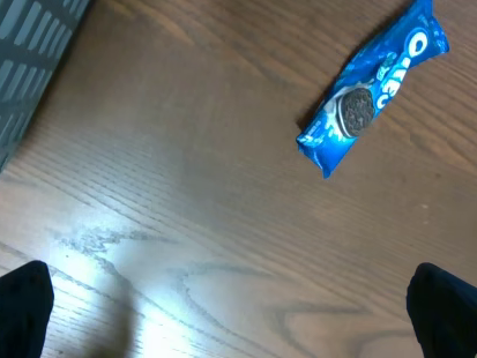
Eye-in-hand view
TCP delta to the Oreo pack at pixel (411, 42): 17cm to the right, then 1cm up, then 28cm forward.
